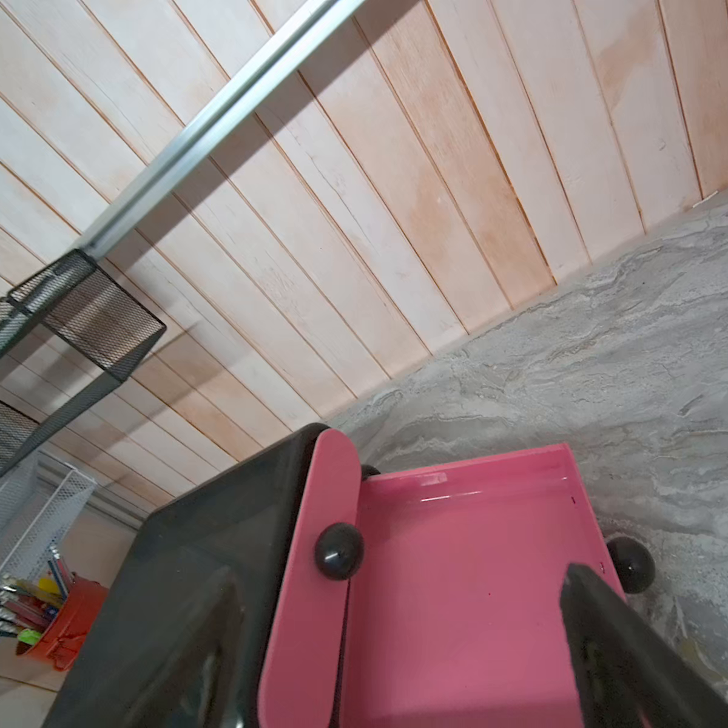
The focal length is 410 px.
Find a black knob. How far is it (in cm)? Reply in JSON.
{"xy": [338, 542], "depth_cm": 24.6}
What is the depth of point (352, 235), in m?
0.54
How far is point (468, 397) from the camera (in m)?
0.51
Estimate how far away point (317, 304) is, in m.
0.60
